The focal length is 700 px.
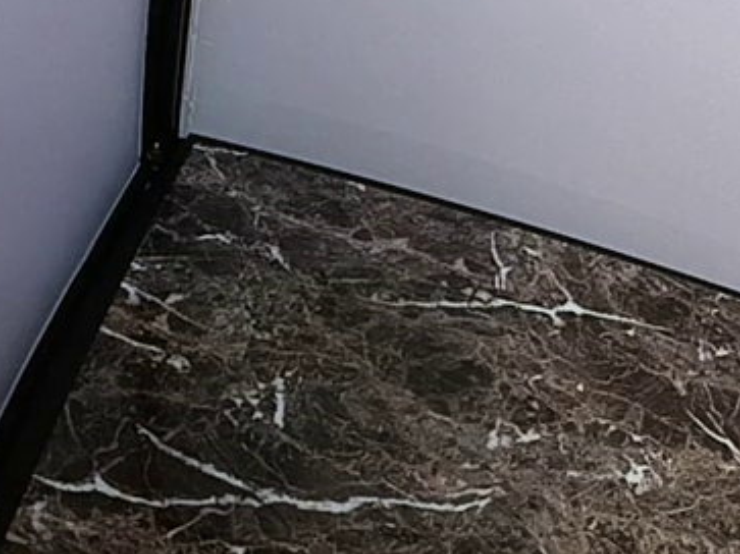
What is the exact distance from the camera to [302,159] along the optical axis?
648 millimetres

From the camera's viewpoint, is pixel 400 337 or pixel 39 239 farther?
pixel 400 337

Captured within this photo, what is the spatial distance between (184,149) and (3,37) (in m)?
0.319

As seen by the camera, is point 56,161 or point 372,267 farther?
point 372,267

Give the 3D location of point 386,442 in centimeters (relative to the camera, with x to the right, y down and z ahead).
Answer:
(1.1, 10.7, 44.5)

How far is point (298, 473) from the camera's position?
0.413 meters

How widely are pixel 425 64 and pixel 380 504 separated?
35.7 centimetres

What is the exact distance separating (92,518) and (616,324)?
443 mm

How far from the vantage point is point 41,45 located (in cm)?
34.8

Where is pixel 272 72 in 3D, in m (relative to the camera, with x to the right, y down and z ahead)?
(-0.084, -0.180, 0.593)

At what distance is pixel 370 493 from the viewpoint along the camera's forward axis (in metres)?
0.416

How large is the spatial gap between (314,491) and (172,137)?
368mm

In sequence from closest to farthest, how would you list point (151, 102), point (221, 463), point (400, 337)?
point (221, 463)
point (400, 337)
point (151, 102)

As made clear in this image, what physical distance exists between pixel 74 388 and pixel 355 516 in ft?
0.633

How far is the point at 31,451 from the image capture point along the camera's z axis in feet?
1.227

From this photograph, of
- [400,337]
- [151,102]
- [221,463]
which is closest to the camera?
[221,463]

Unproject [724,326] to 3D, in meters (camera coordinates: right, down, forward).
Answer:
(0.346, 0.048, 0.623)

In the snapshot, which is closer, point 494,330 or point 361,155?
point 494,330

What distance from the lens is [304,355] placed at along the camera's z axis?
1.569ft

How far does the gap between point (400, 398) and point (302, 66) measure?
11.75 inches

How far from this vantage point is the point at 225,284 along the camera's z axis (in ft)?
1.654

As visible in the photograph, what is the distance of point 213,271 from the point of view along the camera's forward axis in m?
0.509

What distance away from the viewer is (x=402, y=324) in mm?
520
